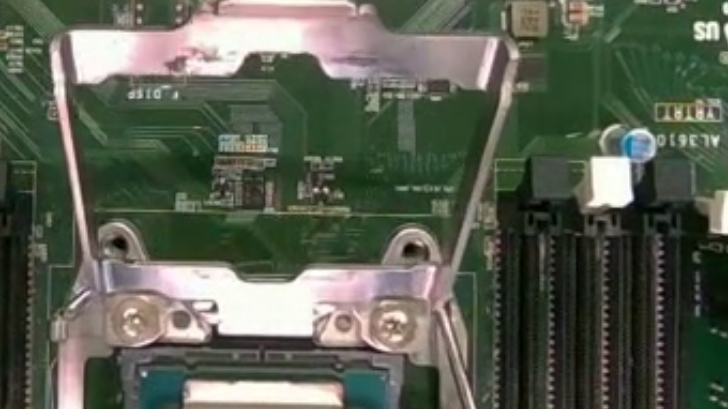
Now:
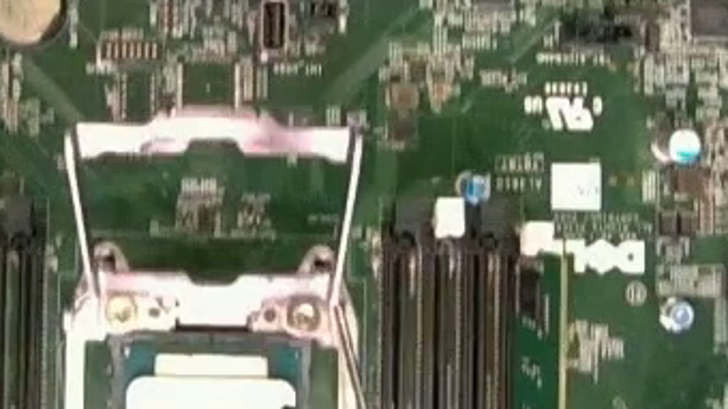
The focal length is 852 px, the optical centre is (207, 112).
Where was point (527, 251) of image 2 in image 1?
[723, 229]
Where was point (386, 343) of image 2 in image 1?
[507, 363]
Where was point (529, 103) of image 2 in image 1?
[701, 30]
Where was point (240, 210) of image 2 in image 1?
[301, 179]
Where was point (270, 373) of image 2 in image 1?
[346, 405]
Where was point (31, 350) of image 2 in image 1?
[10, 373]
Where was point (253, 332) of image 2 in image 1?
[322, 347]
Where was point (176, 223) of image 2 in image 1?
[212, 196]
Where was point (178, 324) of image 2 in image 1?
[216, 335]
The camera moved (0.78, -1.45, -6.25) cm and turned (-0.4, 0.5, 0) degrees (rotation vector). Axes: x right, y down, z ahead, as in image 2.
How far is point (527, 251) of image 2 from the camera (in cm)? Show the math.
Match in image 1: (723, 229)
Lens distortion: small
With the camera's turn undone = (723, 229) rotated by (0.4, -0.5, 0) degrees = (712, 222)
Shift in x = 712 - 527 = 185 px
Pixels from centre = 712 - 207 = 505 px
Depth = (focal length * move right - pixels from centre * move ahead) / shift = (852 * 0.78 - 505 * (-6.25)) / 185 = (664.56 - (-3156.25)) / 185 = 3820.81 / 185 = 20.7 cm
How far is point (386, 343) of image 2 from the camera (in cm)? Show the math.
Match in image 1: (507, 363)
Lens distortion: small
With the camera's turn undone = (507, 363) rotated by (0.4, -0.5, 0) degrees = (498, 356)
Shift in x = 498 - 386 = 112 px
Pixels from centre = 498 - 207 = 291 px
Depth = (focal length * move right - pixels from centre * move ahead) / shift = (852 * 0.78 - 291 * (-6.25)) / 112 = (664.56 - (-1818.75)) / 112 = 2483.31 / 112 = 22.2 cm
